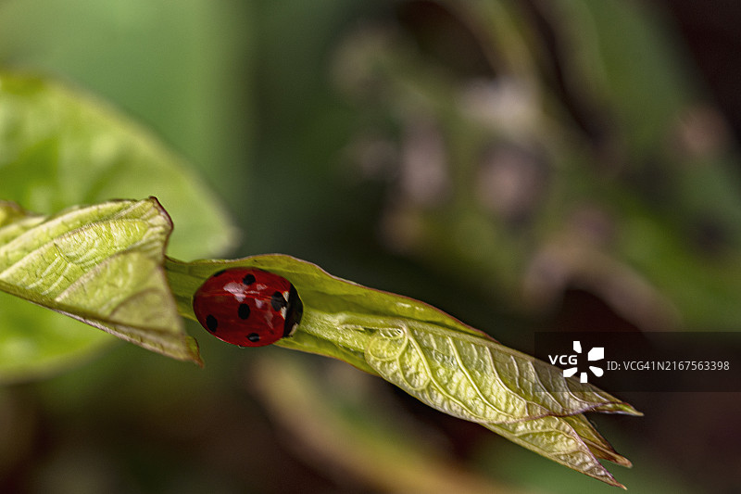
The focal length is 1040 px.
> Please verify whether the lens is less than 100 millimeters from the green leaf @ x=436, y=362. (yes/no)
Yes.
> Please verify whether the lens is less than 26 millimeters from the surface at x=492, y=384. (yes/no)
No.
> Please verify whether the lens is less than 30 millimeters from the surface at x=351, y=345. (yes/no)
No.
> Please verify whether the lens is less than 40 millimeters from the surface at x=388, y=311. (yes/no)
No.
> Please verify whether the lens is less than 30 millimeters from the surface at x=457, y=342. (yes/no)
No.
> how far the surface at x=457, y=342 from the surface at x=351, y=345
0.3 inches.
